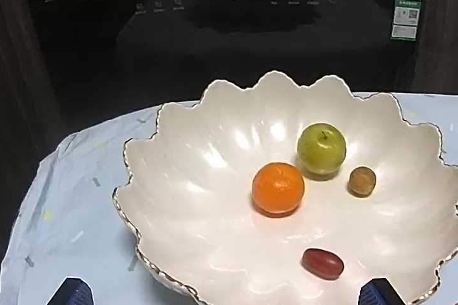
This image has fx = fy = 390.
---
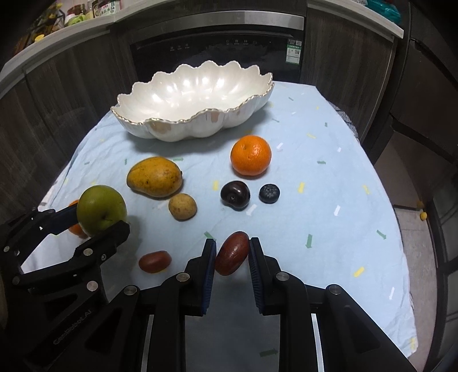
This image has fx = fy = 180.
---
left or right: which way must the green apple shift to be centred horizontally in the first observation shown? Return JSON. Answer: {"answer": "left"}
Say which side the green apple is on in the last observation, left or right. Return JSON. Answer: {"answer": "left"}
